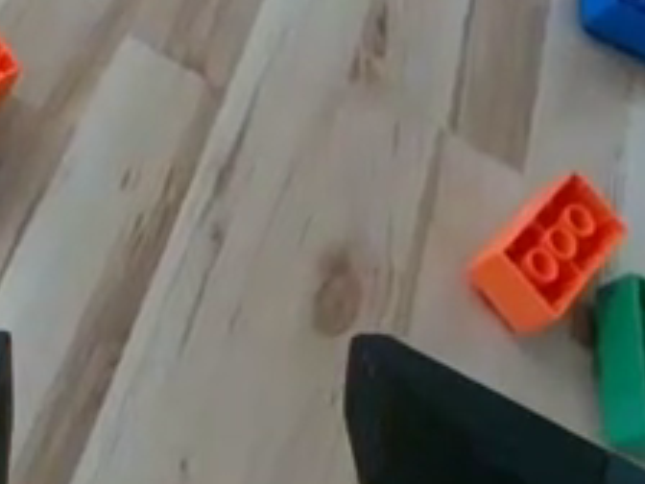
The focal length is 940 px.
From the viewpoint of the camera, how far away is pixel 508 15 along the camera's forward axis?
1.486ft

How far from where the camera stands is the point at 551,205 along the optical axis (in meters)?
0.40

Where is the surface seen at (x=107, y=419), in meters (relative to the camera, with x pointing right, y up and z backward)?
(-0.064, -0.053, -0.275)

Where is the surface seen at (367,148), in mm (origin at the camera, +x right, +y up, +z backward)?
(16, 36, -374)

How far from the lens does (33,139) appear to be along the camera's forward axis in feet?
0.97

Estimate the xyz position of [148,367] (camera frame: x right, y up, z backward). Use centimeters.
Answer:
(-5.4, -3.9, -28.9)

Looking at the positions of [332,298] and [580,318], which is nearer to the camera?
[332,298]

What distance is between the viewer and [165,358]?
0.962 feet

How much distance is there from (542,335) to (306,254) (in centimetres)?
10.4

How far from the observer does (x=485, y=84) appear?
0.42m

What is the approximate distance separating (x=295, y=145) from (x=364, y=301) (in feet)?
0.21

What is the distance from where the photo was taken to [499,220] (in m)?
0.40

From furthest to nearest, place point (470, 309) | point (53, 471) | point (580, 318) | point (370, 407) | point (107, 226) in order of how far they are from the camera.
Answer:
point (580, 318), point (470, 309), point (107, 226), point (53, 471), point (370, 407)

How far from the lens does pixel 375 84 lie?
1.280ft

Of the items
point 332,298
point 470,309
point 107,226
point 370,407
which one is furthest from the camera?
point 470,309

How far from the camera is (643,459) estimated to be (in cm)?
38.5

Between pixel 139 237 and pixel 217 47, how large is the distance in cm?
9.0

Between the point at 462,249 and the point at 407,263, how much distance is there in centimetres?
2.9

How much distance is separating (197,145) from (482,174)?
128mm

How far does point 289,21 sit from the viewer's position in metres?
0.38

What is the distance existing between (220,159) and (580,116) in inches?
7.47

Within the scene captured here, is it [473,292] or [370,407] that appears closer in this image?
[370,407]

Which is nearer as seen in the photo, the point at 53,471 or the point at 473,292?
the point at 53,471
